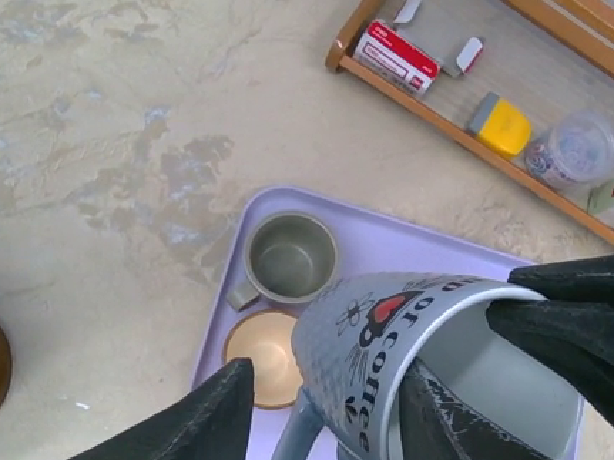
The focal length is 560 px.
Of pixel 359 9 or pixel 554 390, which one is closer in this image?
pixel 554 390

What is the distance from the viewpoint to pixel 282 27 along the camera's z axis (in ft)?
1.647

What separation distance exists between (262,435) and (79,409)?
0.416 feet

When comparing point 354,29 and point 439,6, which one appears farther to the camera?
point 439,6

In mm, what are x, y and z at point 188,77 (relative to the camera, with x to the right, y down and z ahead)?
(-95, -123, 473)

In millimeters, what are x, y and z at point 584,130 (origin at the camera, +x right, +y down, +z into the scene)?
(240, -86, 466)

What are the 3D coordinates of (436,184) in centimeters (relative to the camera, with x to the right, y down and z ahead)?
(11.3, -3.9, 48.0)

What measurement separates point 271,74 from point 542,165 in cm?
24.6

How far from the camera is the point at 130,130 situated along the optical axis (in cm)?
45.1

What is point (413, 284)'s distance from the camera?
0.500 ft

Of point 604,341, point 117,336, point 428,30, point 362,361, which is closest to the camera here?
point 604,341

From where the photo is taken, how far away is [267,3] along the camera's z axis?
507 millimetres

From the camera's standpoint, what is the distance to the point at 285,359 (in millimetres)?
363

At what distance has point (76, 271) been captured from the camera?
1.352ft

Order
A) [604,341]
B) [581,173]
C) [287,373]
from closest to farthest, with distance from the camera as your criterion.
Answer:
1. [604,341]
2. [287,373]
3. [581,173]

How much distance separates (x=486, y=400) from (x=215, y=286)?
28.6 centimetres

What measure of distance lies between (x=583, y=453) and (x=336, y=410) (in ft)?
1.248

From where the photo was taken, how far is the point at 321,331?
0.573 ft

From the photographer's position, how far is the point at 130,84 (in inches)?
18.23

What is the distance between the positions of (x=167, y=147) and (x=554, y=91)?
0.364 meters

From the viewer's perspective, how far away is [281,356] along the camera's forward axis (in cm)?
36.3

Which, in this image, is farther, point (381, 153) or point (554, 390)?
point (381, 153)

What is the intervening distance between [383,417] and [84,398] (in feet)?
1.047
